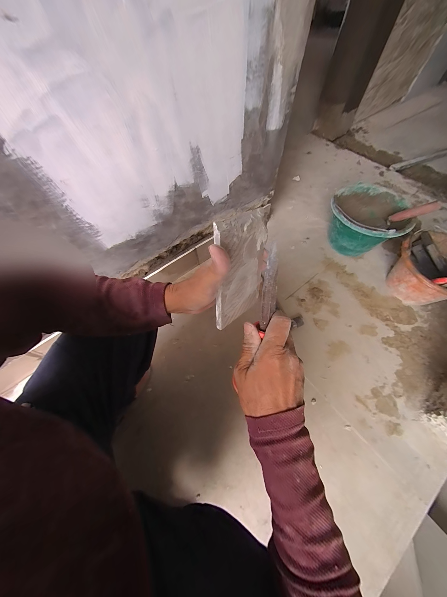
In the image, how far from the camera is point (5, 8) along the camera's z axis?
0.219 meters

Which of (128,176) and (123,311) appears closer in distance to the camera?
(123,311)

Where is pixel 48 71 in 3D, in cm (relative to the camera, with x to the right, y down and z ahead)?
(-23.5, -30.5, 26.6)

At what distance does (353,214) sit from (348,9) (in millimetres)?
993

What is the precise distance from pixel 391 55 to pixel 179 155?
158.7 centimetres

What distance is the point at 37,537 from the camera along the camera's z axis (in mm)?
160

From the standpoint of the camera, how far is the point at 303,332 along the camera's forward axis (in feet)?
2.264

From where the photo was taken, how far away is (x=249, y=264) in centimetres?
27.6

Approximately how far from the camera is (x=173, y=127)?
417mm

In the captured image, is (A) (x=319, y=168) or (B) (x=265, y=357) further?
(A) (x=319, y=168)

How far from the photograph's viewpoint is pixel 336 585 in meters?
0.166

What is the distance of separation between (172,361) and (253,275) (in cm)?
47.4

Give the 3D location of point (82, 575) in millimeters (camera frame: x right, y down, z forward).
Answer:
(-117, 229, 164)

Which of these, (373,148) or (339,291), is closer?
(339,291)

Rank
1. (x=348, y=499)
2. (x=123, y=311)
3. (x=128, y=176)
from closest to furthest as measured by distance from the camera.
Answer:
(x=123, y=311), (x=128, y=176), (x=348, y=499)

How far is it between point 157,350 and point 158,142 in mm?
559

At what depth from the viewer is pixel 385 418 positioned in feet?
1.820

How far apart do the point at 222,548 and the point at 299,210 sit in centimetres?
109.9

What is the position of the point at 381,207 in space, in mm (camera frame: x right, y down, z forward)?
(646, -370, 805)

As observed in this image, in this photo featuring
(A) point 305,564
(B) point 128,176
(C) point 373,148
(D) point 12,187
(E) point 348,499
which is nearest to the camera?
(A) point 305,564

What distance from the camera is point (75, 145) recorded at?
334 mm

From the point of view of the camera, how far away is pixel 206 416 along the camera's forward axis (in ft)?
1.948

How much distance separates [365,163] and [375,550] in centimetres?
157.8
